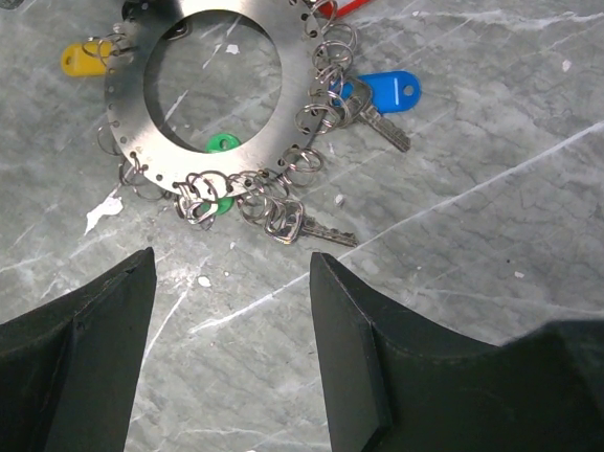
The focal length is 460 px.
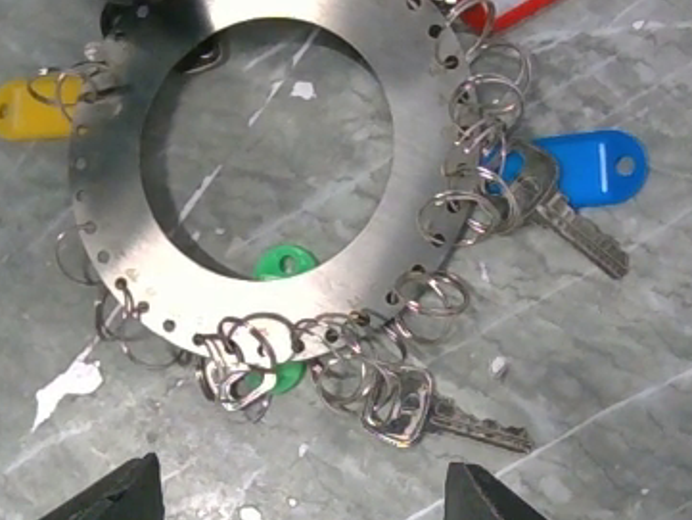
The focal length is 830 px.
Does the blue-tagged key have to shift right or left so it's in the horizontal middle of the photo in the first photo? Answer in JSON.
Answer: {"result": "left"}
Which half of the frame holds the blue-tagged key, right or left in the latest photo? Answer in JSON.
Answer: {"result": "right"}
